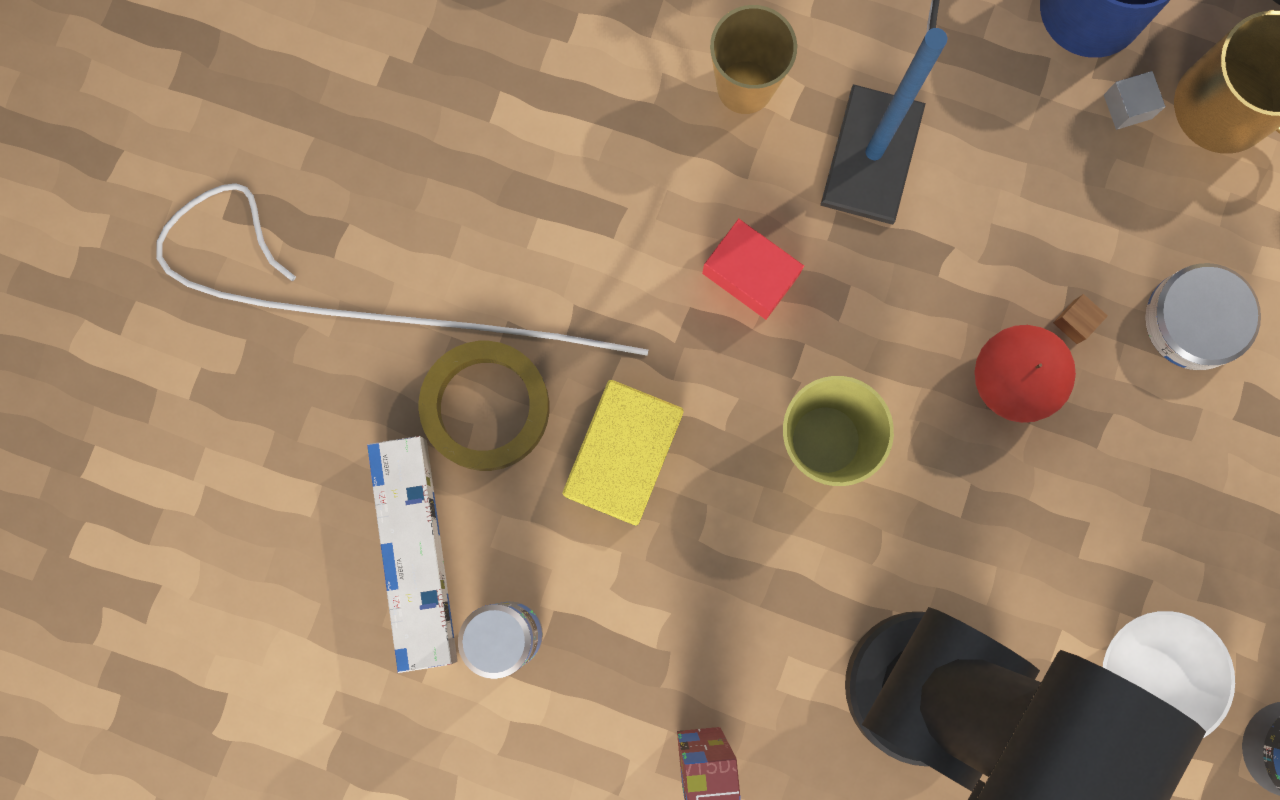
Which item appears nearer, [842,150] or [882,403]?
[882,403]

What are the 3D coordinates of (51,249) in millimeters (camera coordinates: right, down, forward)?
(-497, -127, 1199)

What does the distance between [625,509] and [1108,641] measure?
0.408m

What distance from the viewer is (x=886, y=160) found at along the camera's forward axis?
1.192m

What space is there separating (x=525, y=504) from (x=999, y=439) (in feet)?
1.301

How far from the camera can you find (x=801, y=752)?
3.762 feet

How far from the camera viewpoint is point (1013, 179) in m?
1.205

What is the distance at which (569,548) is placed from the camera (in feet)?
3.830

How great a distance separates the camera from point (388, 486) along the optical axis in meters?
1.135

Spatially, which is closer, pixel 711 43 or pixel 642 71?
pixel 711 43

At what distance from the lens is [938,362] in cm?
118.6

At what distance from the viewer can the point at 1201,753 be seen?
1146mm

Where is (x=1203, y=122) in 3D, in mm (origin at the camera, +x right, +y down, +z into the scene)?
(466, -230, 1174)

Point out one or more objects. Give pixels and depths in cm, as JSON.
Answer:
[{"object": "cup", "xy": [751, 56], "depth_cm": 120.5}, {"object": "sponge", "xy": [623, 452], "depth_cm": 115.1}]

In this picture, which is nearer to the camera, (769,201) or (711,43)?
(711,43)

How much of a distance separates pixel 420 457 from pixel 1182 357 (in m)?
0.623

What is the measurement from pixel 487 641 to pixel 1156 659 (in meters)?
0.545

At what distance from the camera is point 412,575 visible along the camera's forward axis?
1126 millimetres
